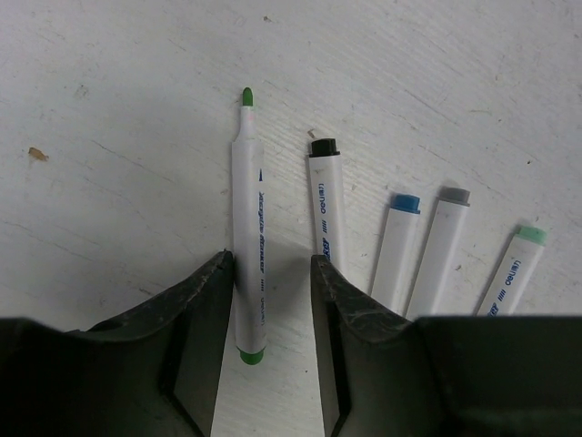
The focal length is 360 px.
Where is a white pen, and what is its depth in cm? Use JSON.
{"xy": [247, 149], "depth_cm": 13.7}
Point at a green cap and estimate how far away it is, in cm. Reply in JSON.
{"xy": [536, 236], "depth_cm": 16.3}
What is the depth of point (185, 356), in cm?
7.8
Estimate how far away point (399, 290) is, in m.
0.156
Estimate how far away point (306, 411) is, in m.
0.170
